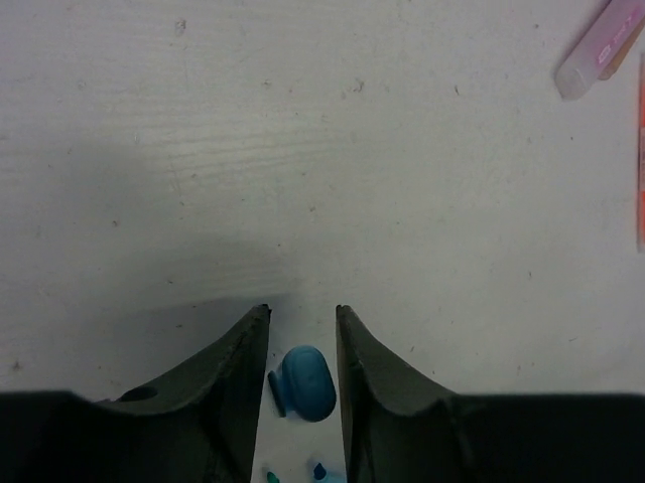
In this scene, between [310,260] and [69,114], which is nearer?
[69,114]

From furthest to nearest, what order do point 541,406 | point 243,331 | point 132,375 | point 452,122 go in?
1. point 452,122
2. point 132,375
3. point 243,331
4. point 541,406

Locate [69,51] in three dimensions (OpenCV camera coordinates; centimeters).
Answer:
(-8.0, -6.0, 12.0)

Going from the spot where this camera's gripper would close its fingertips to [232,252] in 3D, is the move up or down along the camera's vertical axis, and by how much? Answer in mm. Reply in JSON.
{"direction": "up", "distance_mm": 21}

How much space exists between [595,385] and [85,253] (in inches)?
14.52

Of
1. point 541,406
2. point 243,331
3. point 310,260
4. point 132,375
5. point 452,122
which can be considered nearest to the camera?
point 541,406

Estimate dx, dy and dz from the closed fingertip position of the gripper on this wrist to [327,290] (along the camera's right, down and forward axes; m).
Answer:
(0.007, -0.004, 0.030)

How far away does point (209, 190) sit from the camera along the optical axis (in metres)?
0.147

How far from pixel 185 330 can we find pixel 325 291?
61 mm

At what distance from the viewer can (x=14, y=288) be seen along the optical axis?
122mm

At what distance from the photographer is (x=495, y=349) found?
9.66 inches

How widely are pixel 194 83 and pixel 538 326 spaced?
0.836 feet

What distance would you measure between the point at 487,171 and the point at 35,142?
203 mm

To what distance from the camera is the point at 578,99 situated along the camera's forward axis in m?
0.249

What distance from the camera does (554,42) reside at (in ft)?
0.750

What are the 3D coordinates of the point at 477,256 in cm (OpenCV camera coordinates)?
(8.5, 0.7, 22.4)

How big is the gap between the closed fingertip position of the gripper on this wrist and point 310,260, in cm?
3.0

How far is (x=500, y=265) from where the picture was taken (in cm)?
23.5

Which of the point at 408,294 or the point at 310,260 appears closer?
the point at 310,260

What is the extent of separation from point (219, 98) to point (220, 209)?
0.041 meters

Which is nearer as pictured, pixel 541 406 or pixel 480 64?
pixel 541 406

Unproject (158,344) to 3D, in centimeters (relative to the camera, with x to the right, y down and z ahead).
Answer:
(-6.4, 3.7, 14.6)

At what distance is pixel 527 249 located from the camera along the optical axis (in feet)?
0.805

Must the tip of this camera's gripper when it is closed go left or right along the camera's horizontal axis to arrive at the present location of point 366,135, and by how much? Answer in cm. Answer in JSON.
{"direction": "right", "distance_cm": 2.5}

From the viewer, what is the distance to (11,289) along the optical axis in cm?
12.2

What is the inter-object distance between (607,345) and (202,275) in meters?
0.329

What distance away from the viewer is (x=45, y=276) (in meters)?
0.126
